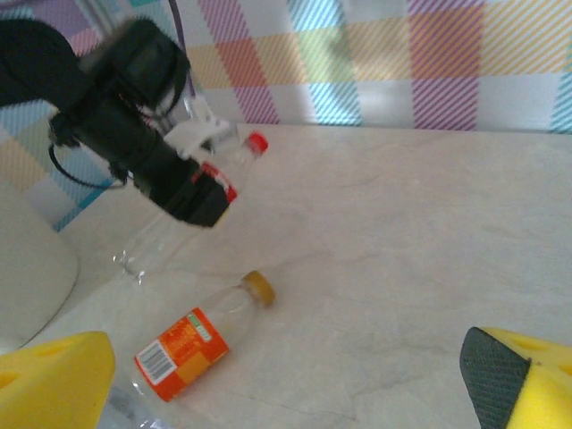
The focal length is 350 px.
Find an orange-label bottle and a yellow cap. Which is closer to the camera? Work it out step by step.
Orange-label bottle: pixel (191, 344), depth: about 33.2 cm
Yellow cap: pixel (255, 279), depth: about 38.0 cm
Compare the depths: 33.2 < 38.0
Closer to the camera: orange-label bottle
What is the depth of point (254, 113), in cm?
71.8
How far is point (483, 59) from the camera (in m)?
0.443
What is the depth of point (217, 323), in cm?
39.3
